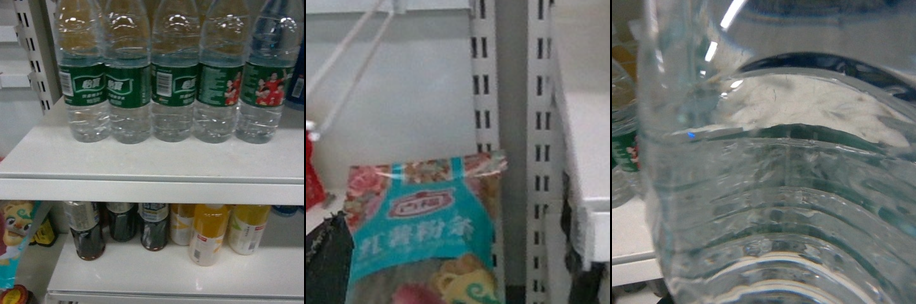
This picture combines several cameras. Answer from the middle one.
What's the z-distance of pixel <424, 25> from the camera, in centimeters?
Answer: 62.4
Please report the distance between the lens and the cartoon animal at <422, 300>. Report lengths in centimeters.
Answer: 51.5
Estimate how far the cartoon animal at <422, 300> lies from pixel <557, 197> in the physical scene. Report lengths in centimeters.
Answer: 29.8
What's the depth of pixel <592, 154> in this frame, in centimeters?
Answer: 35.3
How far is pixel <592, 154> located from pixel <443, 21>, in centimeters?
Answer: 32.3
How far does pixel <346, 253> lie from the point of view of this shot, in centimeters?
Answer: 10.4
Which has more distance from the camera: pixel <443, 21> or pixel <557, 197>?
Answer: pixel <557, 197>
